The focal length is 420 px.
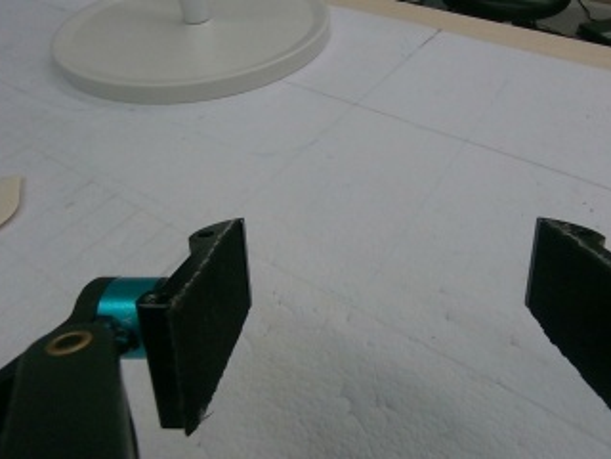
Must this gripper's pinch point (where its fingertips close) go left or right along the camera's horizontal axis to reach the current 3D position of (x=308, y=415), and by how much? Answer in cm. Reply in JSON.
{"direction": "left", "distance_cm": 1.9}

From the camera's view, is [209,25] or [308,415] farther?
[209,25]

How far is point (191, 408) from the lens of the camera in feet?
0.242

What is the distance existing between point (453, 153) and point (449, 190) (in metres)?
0.030

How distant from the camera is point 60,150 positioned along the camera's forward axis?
245mm

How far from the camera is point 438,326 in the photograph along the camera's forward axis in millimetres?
149

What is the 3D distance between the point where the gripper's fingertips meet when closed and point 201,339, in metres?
0.053

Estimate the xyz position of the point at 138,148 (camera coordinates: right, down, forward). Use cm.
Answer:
(-9.2, -4.5, 24.0)

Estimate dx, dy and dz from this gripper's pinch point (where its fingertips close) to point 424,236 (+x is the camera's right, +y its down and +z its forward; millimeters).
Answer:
(33, -3, 68)

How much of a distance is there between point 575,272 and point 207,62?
0.264 meters

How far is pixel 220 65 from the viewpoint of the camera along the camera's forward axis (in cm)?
27.6

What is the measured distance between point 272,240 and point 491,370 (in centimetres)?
10.2

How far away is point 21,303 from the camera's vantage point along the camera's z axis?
174 millimetres

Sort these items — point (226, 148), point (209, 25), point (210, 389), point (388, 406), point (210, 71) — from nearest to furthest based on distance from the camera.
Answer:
1. point (210, 389)
2. point (388, 406)
3. point (226, 148)
4. point (210, 71)
5. point (209, 25)

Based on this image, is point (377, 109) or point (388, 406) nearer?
point (388, 406)

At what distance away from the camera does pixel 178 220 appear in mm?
198

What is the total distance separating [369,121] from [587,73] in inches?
6.29

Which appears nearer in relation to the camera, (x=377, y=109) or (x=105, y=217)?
(x=105, y=217)

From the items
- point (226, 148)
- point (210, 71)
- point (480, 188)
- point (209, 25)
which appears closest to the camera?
point (480, 188)

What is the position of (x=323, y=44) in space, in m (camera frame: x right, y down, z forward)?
(0.014, -0.138, 0.309)

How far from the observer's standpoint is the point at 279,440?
12.9 centimetres

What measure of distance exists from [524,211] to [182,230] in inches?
6.19

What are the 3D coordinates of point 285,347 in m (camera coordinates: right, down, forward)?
(-0.007, 0.042, 0.150)

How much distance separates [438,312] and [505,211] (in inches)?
2.62

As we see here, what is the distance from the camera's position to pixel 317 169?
0.215 meters

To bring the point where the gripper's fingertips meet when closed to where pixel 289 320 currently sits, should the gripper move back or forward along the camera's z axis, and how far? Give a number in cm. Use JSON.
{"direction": "forward", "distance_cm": 4.6}

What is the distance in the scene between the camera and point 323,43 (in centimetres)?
30.9
